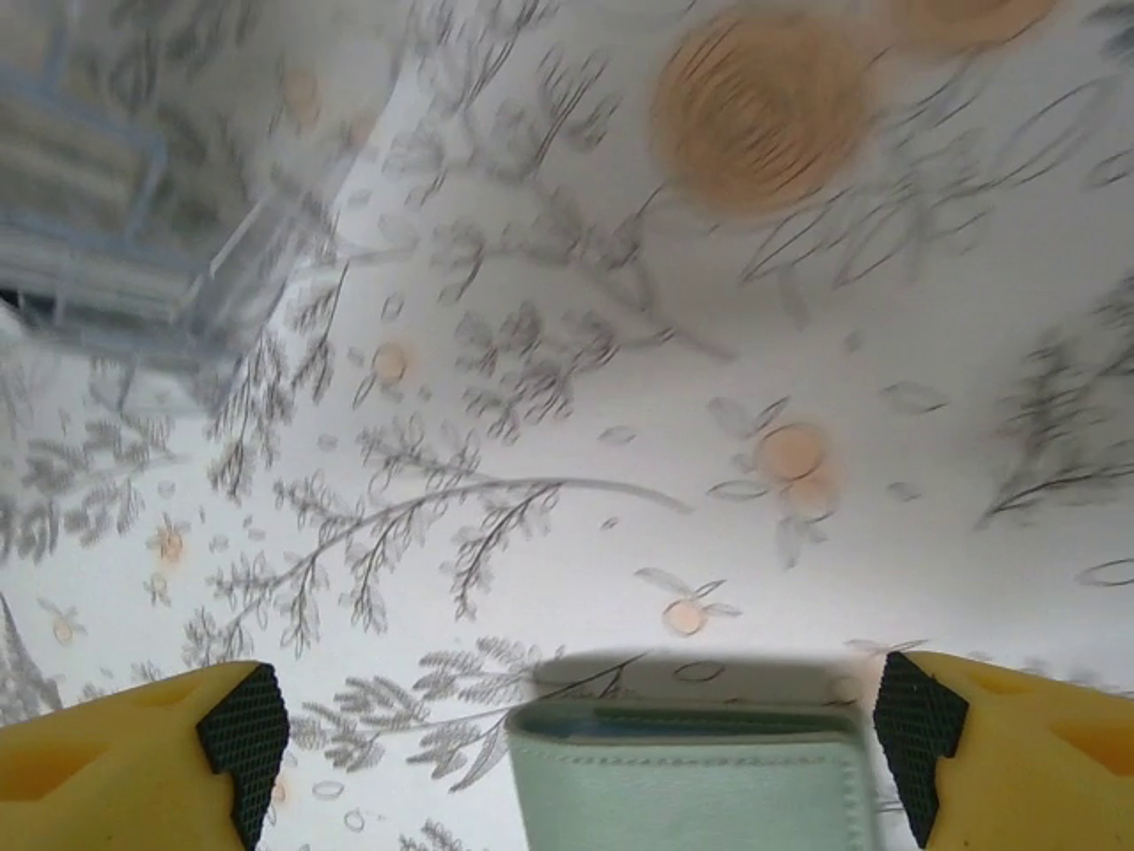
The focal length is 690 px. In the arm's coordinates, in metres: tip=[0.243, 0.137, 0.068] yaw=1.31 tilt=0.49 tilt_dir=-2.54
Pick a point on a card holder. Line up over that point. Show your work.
Card holder: at (691, 780)
Going straight down, the gripper lands at: (681, 559)
Offset right in the image: about 0.004 m
Offset up in the image: about -0.046 m
Image right, in the arm's axes = (cos(yaw), sin(yaw)) = (cos(1.31), sin(1.31)) = (0.258, 0.966)
Image up, in the arm's axes = (-sin(yaw), cos(yaw)) = (-0.966, 0.258)
Move = offset right * image right + offset up * image up = 0.004 * (0.258, 0.966) + (-0.046) * (-0.966, 0.258) = (0.045, -0.008) m
Goal = tip + move = (0.243, 0.137) + (0.045, -0.008) = (0.288, 0.129) m
Distance to move = sqrt(0.045^2 + (-0.008)^2) = 0.046 m
Lined up before moving (within 0.02 m)? 0.046 >= 0.02, so no
